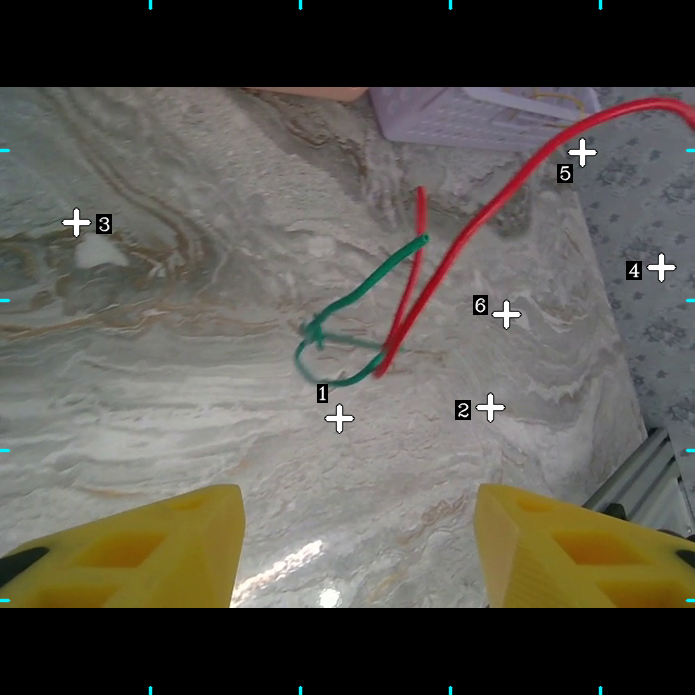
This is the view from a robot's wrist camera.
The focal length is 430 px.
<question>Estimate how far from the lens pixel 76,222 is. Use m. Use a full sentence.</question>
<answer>Pixel 76,222 is at a depth of 0.200 metres.</answer>
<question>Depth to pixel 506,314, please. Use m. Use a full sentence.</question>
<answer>Pixel 506,314 appears at a camera distance of 0.407 metres.</answer>
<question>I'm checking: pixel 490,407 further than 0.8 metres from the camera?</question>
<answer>No</answer>
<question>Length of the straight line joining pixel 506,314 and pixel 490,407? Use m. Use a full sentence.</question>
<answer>As the crow flies, pixel 506,314 to pixel 490,407 is 0.098 metres.</answer>
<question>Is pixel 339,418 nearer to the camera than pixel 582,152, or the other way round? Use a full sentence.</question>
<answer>The nearer to the camera, of pixel 582,152 and pixel 339,418, is pixel 339,418.</answer>
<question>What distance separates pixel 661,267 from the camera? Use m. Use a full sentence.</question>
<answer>Along the camera's viewing axis, pixel 661,267 is 0.572 metres out.</answer>
